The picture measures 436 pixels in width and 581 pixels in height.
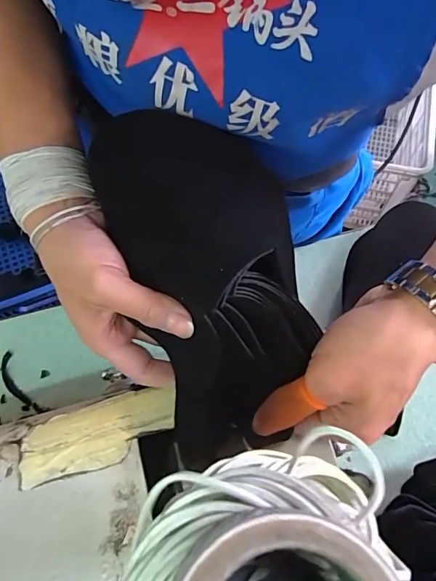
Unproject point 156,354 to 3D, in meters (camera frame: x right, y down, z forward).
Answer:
(-0.043, 0.045, 0.305)

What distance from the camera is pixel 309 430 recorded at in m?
0.26

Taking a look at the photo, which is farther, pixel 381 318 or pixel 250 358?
pixel 250 358

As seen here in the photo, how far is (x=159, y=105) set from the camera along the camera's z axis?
0.28 meters

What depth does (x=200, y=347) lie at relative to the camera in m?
0.27

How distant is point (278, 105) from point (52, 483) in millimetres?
272

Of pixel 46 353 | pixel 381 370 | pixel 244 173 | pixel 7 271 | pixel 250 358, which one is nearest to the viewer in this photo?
pixel 381 370

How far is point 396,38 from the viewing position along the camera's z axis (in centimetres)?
20.8

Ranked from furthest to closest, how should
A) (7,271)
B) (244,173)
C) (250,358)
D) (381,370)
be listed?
(7,271) → (244,173) → (250,358) → (381,370)

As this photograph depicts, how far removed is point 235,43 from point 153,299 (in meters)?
0.15

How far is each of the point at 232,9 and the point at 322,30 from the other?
1.94 inches

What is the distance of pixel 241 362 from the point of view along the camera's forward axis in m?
0.26

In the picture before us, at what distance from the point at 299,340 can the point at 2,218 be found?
1281mm

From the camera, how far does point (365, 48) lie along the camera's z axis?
21.8 cm

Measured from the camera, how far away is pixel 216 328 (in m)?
0.27

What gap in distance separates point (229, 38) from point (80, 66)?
13.6cm

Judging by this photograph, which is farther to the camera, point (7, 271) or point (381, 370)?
point (7, 271)

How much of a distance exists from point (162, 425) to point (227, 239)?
13.2 centimetres

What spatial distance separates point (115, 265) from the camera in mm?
262

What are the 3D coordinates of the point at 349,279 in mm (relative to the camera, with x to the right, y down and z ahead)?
(143, -12, 471)

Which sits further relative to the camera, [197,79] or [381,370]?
[197,79]

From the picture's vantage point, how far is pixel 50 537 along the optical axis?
264mm

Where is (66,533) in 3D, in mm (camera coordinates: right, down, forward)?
(-93, 149, 265)
